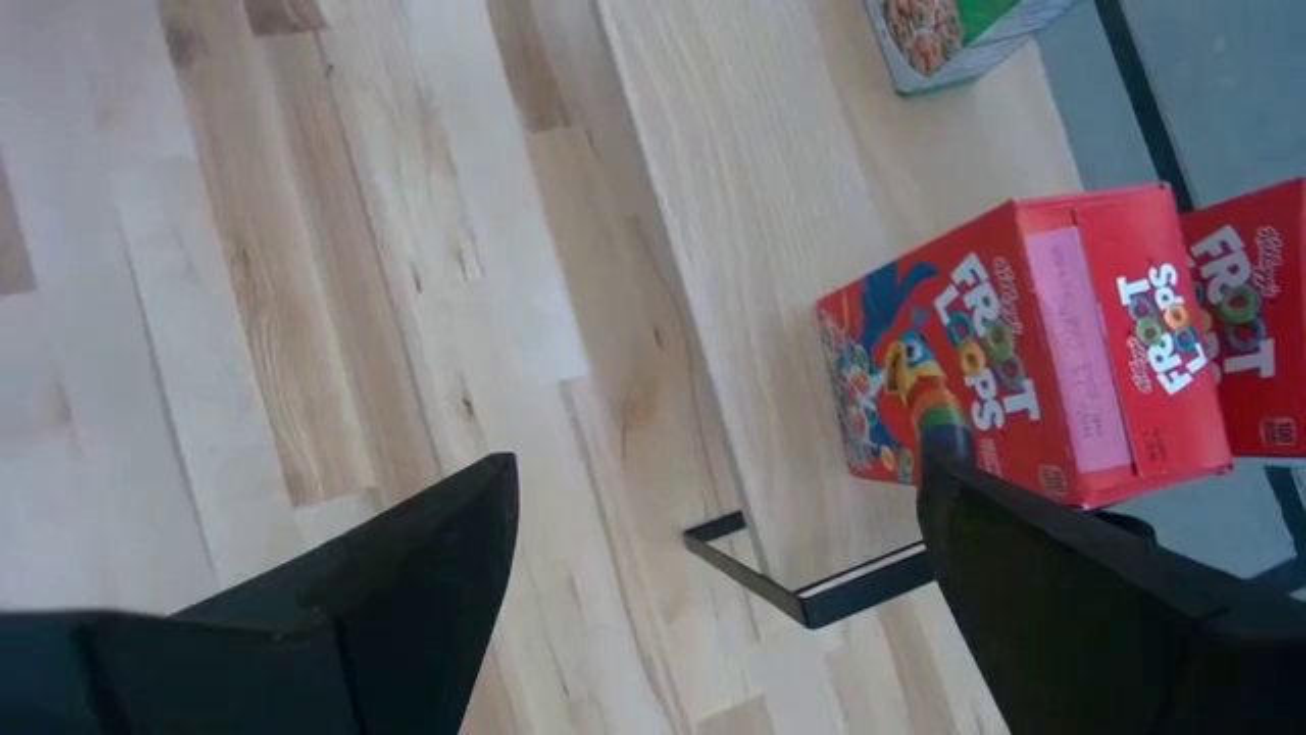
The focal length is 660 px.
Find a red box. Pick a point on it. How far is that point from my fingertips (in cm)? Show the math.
Where the fingertips would meet: pixel (724, 484), depth ≈ 10.9 cm
Red box: pixel (1245, 233), depth ≈ 18.2 cm
Forward = object depth - fingertip depth = 18.2 - 10.9 = 7.3 cm
Right of the fingertips ≈ 15.3 cm
Down from the fingertips ≈ -5.7 cm
Distance = sqrt(forward^2 + right^2 + down^2) = sqrt(7.3^2 + 15.3^2 + (-5.7)^2) = 17.9 cm
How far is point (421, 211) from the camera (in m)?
0.38
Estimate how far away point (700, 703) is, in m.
0.39
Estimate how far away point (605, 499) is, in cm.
38.8
